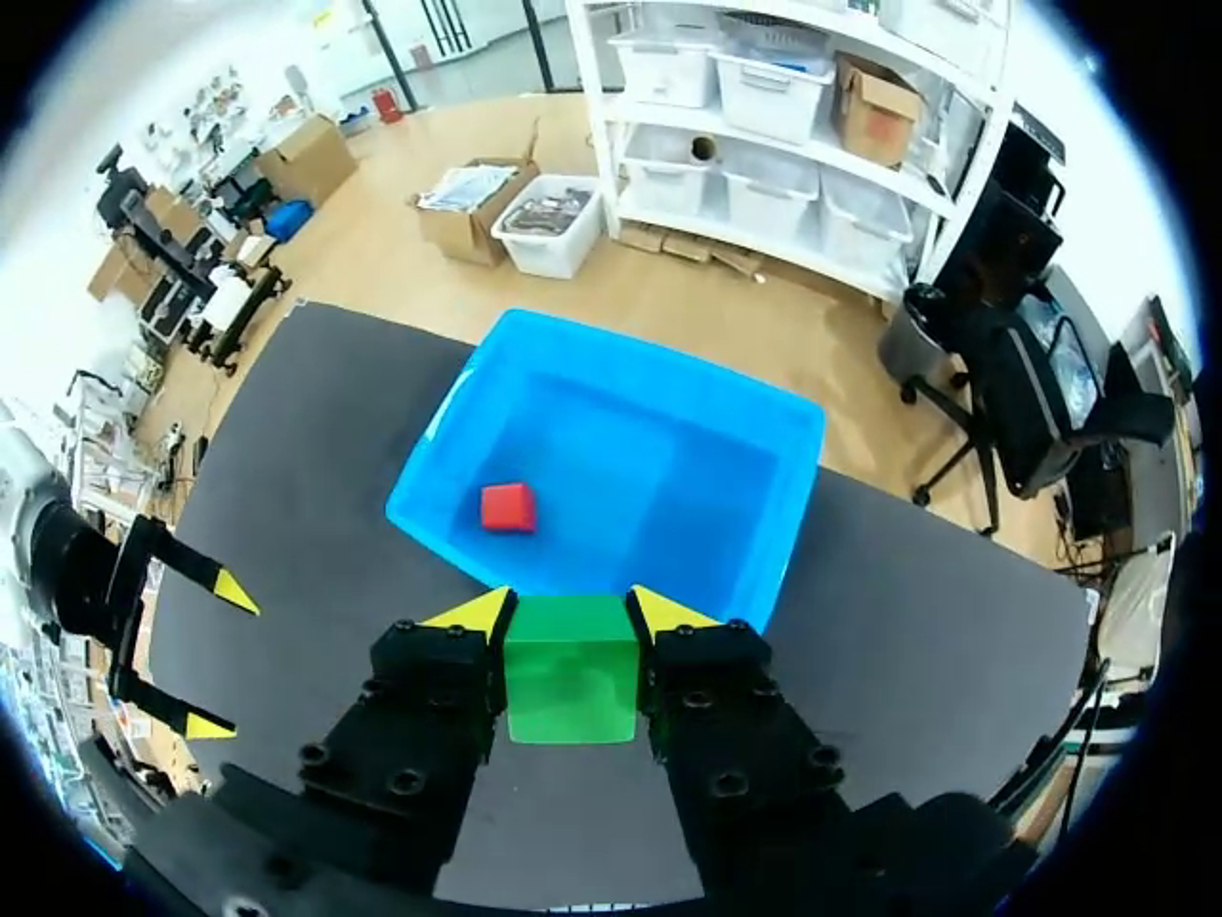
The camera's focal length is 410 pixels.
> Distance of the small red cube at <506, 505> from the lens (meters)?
0.257
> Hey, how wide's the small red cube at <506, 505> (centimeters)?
3.4
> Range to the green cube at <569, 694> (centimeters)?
8.7
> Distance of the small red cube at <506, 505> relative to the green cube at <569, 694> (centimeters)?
17.7
